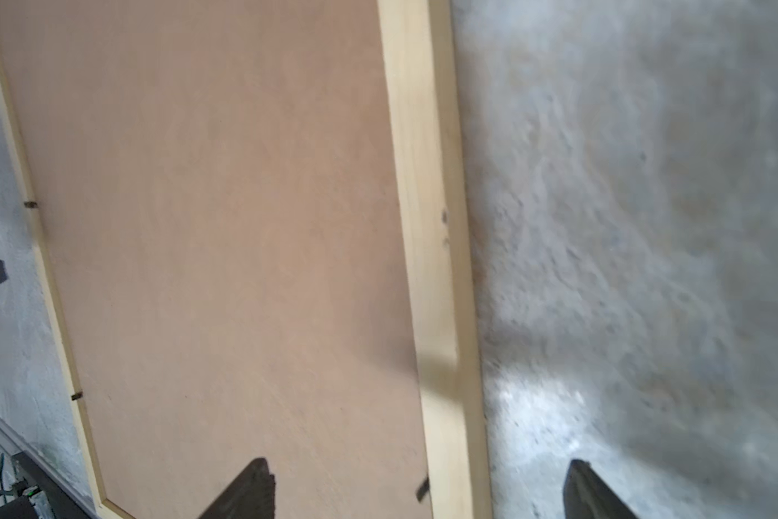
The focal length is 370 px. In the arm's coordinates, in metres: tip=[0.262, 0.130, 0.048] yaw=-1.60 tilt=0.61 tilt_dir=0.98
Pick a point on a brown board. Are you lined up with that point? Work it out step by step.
Brown board: pixel (186, 32)
Going straight down, the gripper lands at: (463, 425)
Gap right in the picture ≈ -0.128 m
Gap up in the picture ≈ 0.133 m
Picture right, in the arm's axes = (cos(yaw), sin(yaw)) = (cos(-1.60), sin(-1.60)) = (-0.029, -1.000)
Picture up, in the arm's axes = (-sin(yaw), cos(yaw)) = (1.000, -0.029)
Move = gap right × picture right + gap up × picture up = -0.128 × (-0.029, -1.000) + 0.133 × (1.000, -0.029) = (0.137, 0.124) m
Goal = tip + move = (0.262, 0.130) + (0.137, 0.124) = (0.399, 0.254) m
Distance to move = √(0.137² + 0.124²) = 0.185 m
Lined up (within 0.02 m)? 0.185 ≥ 0.02, so no
